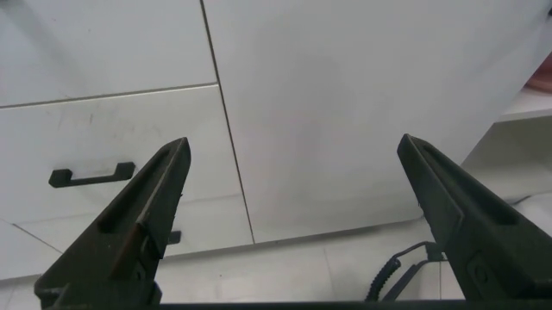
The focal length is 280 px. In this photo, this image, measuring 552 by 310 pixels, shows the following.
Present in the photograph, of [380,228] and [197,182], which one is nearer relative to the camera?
[197,182]

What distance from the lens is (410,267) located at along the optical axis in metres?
0.719

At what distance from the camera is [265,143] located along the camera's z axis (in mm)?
388

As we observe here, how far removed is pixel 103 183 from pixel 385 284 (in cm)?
65.7

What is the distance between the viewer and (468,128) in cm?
44.8

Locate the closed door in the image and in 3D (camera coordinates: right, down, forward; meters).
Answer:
(346,129), at (0.102, -0.042, 0.395)

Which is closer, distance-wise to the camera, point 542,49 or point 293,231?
point 542,49

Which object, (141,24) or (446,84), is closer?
(141,24)

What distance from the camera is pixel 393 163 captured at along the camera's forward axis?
0.487 metres

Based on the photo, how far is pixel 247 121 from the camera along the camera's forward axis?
1.156 ft

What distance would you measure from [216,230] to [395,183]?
36.7 centimetres

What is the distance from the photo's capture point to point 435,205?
0.101 metres

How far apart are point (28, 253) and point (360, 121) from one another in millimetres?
647

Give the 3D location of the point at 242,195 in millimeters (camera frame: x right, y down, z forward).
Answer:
(-51, 60, 483)

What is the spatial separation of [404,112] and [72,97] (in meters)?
0.402

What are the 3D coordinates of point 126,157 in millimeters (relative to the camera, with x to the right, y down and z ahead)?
(-190, -4, 367)

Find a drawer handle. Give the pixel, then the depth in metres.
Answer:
[91,180], 0.363 metres

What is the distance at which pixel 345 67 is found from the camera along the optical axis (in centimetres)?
31.3

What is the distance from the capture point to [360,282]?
2.287 ft
